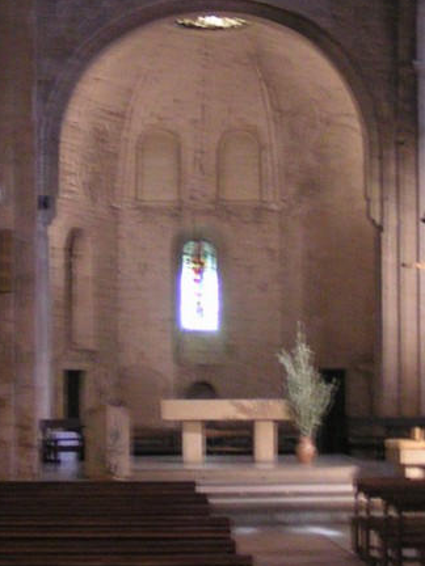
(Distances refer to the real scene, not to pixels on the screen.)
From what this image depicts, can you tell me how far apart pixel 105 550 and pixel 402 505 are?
4.68 m

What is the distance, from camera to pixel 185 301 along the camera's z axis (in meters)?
32.3

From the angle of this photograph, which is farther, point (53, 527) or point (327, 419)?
point (327, 419)

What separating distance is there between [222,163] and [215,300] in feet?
10.2

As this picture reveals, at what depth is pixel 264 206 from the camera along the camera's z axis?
3221cm

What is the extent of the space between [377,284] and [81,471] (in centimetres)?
769

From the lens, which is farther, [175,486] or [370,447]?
[370,447]

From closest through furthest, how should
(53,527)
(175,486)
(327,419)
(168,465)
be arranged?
(53,527), (175,486), (168,465), (327,419)

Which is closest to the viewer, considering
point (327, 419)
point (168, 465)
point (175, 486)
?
point (175, 486)

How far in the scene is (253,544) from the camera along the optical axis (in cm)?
1619

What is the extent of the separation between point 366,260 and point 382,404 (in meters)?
5.36

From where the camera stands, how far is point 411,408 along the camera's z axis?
26938mm

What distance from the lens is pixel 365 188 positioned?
90.6 feet

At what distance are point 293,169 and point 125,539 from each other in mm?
23535

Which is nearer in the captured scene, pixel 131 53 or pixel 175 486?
pixel 175 486

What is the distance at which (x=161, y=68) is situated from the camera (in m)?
31.4

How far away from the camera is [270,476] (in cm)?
2150

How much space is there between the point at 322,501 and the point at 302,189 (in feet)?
43.6

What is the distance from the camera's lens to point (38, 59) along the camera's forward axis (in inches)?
1032

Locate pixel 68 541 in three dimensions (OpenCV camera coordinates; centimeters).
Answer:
(-91, 163, 913)

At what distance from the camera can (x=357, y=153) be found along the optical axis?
32113 millimetres

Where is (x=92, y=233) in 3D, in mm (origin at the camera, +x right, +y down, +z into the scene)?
(-2629, -1080, 31421)

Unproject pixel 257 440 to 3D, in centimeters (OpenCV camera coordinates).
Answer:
(76, 266, 2437)
